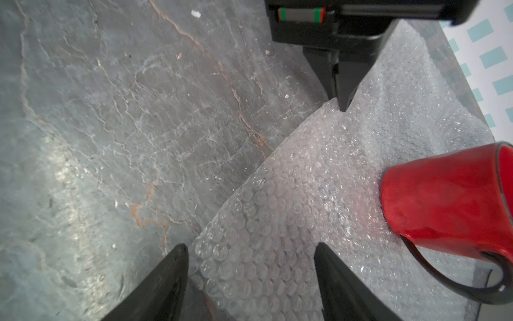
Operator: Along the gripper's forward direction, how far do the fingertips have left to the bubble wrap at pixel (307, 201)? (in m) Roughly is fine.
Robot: approximately 0.07 meters
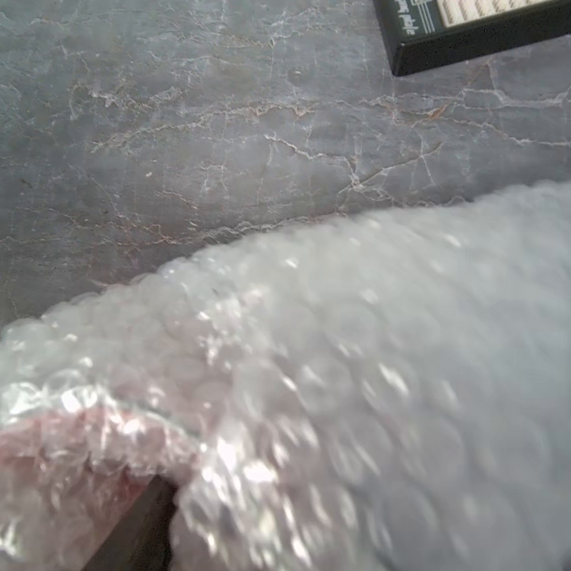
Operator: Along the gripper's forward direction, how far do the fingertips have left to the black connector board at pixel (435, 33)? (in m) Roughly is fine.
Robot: approximately 0.15 meters
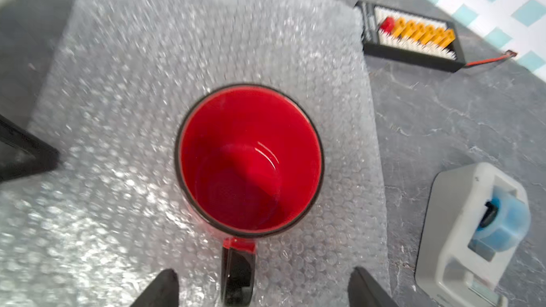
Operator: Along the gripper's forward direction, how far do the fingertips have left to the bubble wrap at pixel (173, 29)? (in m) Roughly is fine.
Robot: approximately 0.24 meters
